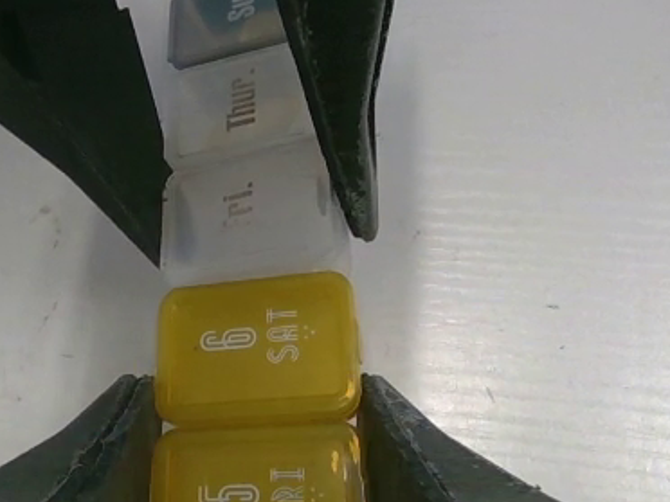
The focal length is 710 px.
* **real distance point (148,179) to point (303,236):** 3.6cm
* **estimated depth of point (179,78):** 17.1cm
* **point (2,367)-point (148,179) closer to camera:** point (148,179)
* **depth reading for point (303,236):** 14.8cm
